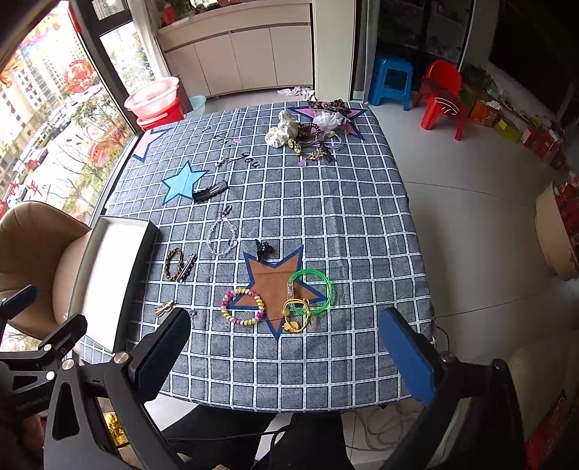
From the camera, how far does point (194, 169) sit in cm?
50.3

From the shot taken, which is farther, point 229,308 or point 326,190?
point 326,190

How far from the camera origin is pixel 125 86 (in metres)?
0.94

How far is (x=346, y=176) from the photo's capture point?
451 mm

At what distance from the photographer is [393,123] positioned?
4.327 ft

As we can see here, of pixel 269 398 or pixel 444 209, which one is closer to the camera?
pixel 269 398

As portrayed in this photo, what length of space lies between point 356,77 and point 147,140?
1.51 meters

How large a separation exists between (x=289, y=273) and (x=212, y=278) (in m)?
0.14

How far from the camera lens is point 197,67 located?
49.21 inches

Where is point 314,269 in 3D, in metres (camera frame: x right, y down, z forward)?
(0.052, 0.037, 0.373)

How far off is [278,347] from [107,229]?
1.714ft

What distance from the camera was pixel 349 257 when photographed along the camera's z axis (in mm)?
379

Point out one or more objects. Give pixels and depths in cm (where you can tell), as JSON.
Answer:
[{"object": "pastel bead bracelet", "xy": [242, 306]}, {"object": "green bangle", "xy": [313, 291]}, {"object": "yellow hair tie", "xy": [295, 318]}, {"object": "brown braided bracelet", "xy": [174, 264]}, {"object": "blue stool", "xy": [393, 80], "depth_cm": 120.4}]

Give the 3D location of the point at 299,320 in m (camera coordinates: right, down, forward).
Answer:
(0.026, 0.119, 0.345)

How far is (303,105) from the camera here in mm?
572

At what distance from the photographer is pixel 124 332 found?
34.2 centimetres

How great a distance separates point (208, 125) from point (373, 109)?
4.674 ft

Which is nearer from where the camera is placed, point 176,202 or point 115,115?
point 176,202
